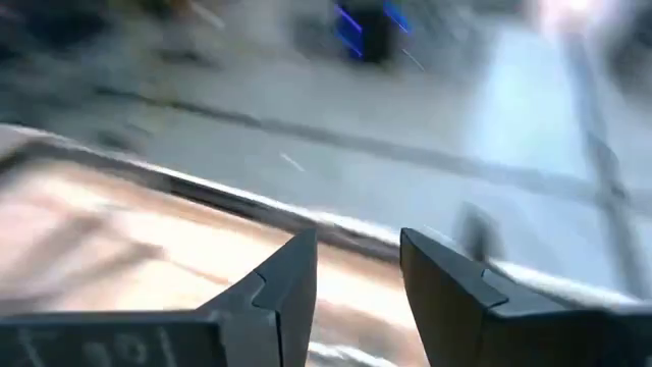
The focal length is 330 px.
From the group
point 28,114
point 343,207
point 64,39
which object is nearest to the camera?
point 343,207

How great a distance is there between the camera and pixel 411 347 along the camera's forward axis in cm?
31.0

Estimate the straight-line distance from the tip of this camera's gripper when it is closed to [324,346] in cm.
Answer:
24.3

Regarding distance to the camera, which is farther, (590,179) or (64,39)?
(64,39)

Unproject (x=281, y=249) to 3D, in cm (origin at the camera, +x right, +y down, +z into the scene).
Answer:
(-1.3, 1.7, 8.6)

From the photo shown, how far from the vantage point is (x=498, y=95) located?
2375mm

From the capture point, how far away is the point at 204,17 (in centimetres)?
320.4

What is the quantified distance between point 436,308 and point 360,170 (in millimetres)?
1800

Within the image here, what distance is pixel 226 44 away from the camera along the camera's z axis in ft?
10.056

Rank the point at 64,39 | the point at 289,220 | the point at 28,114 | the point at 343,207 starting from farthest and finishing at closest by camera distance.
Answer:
the point at 64,39
the point at 28,114
the point at 343,207
the point at 289,220

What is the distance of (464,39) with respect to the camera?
2.673m

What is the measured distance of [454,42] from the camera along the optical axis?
2.733 meters

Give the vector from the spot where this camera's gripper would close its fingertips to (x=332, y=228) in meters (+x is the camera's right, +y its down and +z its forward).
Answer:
(-0.010, 0.038, 0.303)

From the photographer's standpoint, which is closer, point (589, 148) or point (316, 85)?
point (589, 148)

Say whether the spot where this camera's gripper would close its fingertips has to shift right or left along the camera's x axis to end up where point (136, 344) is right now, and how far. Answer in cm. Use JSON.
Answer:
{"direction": "left", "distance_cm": 3.2}

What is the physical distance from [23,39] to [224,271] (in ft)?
10.009

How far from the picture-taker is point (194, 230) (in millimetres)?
436

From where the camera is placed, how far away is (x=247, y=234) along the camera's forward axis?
0.425m

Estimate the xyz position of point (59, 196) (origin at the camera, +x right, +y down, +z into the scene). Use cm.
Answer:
(-41.6, 2.0, 49.8)

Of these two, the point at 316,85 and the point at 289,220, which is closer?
the point at 289,220

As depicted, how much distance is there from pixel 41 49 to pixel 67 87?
0.286 metres

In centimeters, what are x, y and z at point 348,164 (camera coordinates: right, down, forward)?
(9.7, -10.6, 191.1)

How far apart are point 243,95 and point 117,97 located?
38.08 inches

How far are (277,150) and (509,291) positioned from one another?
1.984 meters

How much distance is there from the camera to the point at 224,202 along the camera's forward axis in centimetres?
45.6

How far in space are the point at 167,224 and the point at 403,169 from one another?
1.563 metres

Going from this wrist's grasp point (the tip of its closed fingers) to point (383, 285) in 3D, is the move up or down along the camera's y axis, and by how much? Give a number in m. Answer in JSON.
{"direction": "down", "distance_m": 0.094}
